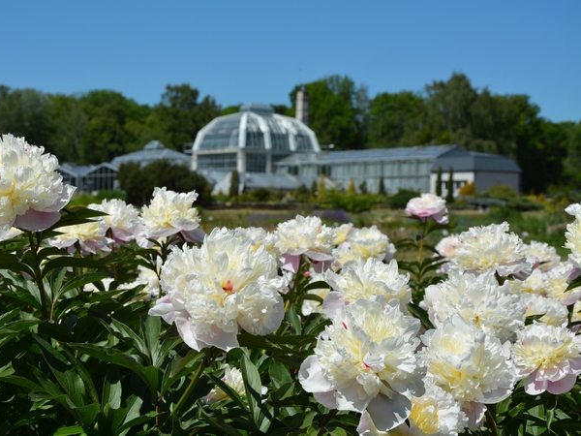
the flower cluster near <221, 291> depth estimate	1.2 m
